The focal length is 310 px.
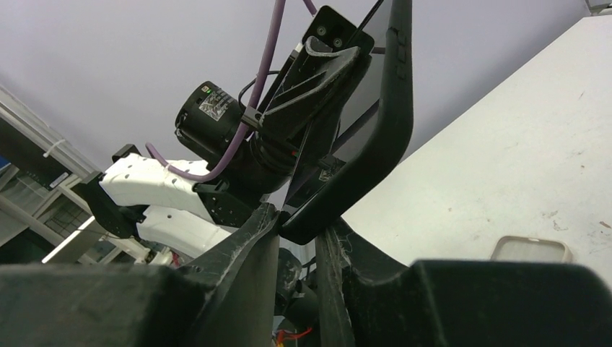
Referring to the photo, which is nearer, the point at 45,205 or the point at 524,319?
the point at 524,319

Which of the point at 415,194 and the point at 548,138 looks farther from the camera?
the point at 415,194

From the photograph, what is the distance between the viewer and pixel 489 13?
2.142 ft

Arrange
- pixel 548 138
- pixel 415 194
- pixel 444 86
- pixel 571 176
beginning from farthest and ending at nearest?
1. pixel 444 86
2. pixel 415 194
3. pixel 548 138
4. pixel 571 176

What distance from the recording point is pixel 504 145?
0.523m

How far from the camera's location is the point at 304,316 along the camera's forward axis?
0.506 m

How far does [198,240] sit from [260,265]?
0.413m

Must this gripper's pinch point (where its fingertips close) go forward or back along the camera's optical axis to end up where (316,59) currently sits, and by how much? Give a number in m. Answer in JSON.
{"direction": "forward", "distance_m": 0.063}

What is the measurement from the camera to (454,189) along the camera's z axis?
1.754ft

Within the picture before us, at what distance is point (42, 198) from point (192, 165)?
9.607 ft

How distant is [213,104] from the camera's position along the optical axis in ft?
0.913

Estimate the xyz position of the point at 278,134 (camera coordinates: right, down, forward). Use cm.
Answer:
(-1.7, -2.5, 20.3)

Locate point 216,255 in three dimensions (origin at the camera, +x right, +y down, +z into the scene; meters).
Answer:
(-0.023, 0.022, 0.084)

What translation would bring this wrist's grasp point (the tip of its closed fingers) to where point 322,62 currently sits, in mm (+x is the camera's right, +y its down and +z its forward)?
(16, -90, 55)

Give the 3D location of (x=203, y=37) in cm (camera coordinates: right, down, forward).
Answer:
(-20.2, -27.4, 63.0)

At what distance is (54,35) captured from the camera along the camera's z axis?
611 mm

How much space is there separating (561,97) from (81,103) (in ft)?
3.012

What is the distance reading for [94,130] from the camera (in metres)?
0.689

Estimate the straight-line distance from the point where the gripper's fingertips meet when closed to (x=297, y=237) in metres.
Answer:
0.028

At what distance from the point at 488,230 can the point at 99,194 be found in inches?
21.32

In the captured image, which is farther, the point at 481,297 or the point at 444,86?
the point at 444,86

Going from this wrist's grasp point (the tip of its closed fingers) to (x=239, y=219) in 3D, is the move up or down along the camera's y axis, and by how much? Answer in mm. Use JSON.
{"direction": "down", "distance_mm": 33}

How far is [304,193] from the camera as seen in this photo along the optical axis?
0.122 metres

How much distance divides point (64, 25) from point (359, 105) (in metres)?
0.734

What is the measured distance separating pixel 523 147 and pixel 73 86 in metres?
0.858

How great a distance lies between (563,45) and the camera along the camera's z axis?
61.1cm

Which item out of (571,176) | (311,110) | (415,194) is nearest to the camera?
(311,110)
